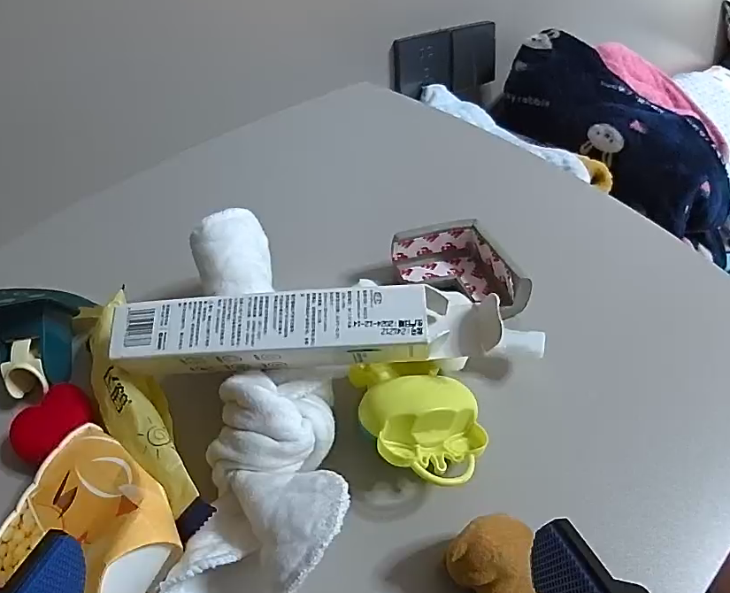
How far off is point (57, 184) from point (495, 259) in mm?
343

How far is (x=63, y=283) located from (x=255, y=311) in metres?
0.20

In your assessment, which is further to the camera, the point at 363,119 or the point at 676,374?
the point at 363,119

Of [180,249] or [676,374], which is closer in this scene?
[676,374]

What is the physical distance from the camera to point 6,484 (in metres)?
0.22

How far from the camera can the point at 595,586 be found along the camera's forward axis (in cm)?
7.8

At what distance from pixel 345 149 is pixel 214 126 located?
0.412 feet

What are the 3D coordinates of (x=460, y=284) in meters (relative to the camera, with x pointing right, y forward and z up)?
(0.053, 0.301, 0.007)

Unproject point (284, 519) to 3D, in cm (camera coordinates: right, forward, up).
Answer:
(-2.7, 17.4, -7.6)

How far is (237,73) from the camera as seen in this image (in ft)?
1.49

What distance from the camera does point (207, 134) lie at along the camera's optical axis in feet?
1.53

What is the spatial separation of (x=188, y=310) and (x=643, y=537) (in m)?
0.23

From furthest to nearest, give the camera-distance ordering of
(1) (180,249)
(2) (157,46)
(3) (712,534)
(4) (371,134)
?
(4) (371,134), (2) (157,46), (1) (180,249), (3) (712,534)

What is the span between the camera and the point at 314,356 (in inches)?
8.68

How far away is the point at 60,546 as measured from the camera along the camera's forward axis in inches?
3.28

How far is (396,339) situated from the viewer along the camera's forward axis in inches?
8.38

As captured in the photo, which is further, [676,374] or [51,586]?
[676,374]

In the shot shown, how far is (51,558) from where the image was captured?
79 mm

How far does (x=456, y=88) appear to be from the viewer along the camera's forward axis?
2.102ft

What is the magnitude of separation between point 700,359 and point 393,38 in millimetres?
445

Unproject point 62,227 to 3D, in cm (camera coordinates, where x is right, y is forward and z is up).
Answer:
(-23.9, 38.6, 6.3)

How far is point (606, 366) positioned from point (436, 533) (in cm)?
13.6

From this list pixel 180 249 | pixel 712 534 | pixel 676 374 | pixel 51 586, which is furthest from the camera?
pixel 180 249
